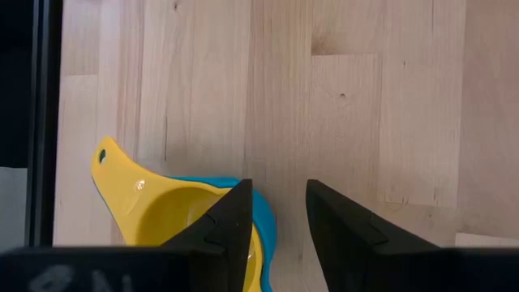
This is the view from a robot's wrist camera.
Q1. How far off is the light blue cup @ [263, 219] from the hand's fingertips? Answer in inches.
A1. 2.6 inches

